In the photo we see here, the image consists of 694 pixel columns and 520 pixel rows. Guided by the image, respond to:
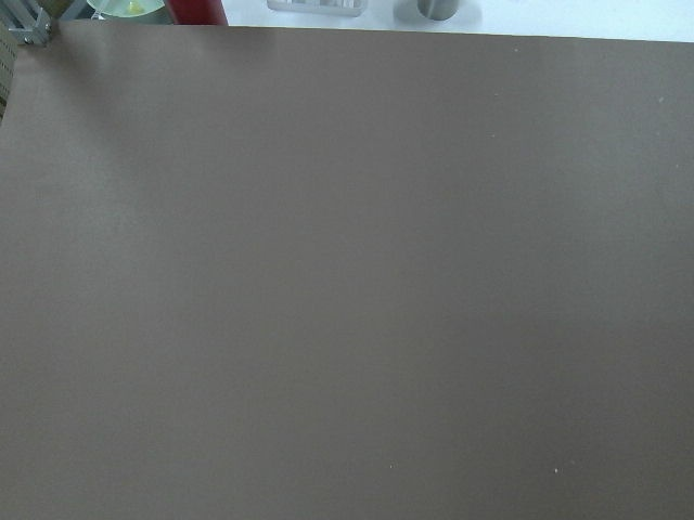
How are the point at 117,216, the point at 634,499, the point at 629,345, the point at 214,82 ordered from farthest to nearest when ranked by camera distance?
the point at 214,82, the point at 117,216, the point at 629,345, the point at 634,499

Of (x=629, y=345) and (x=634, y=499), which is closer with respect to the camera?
(x=634, y=499)

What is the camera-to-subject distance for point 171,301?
18.51 inches

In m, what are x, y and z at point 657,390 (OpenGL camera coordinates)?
(0.277, -0.114, -0.448)

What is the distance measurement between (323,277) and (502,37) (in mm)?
340

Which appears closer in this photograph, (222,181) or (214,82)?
(222,181)

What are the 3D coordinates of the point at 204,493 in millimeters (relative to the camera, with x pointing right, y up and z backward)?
(-120, -193, -422)

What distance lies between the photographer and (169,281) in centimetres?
47.6

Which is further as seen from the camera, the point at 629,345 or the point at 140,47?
the point at 140,47

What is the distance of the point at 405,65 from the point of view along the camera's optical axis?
54.9cm

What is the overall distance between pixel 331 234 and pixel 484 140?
18.9 cm

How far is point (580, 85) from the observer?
54.3cm

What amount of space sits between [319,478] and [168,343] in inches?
7.05

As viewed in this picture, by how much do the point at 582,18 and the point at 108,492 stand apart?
2.565 ft

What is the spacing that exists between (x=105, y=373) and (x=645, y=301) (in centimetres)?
50.0

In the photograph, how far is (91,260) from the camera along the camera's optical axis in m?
0.481

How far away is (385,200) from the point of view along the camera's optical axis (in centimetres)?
50.2

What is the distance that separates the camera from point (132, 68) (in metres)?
0.546

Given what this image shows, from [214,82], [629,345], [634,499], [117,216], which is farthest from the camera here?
[214,82]

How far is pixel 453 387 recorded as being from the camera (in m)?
0.449

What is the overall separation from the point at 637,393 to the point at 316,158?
1.220 feet

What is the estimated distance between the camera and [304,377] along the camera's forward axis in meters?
0.451

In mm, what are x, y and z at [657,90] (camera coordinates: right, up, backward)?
(335, 186, -542)
